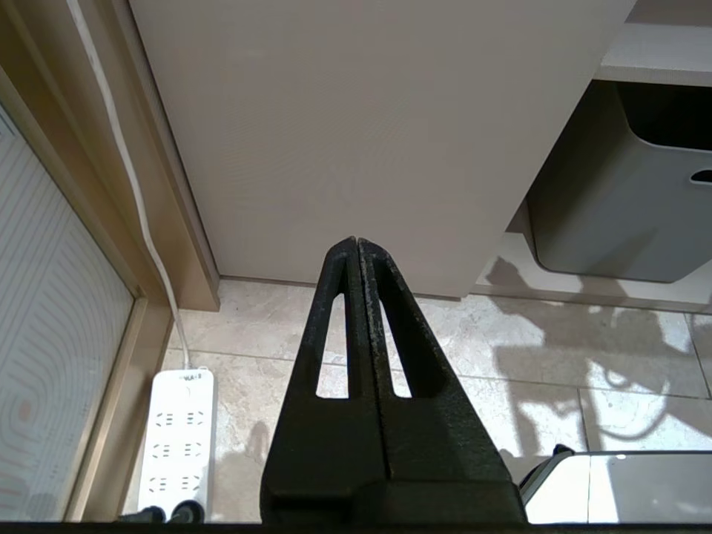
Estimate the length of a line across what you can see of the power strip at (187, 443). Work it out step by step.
Actual span ~ 9.5 cm
Edges: (145, 440), (213, 445)
Apparent span = sqrt((213 - 145)**2 + (445 - 440)**2) = 68 px
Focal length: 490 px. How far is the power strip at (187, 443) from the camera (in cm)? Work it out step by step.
Distance from the camera = focal length * actual span / apparent span = 490 * 9.5 / 68 = 68.5 cm
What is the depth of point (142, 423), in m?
0.70
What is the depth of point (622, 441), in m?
0.70
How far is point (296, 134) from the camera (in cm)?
52.1
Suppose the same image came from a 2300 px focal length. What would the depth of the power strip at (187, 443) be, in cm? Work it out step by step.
Distance from the camera = focal length * actual span / apparent span = 2300 * 9.5 / 68 = 321.3 cm
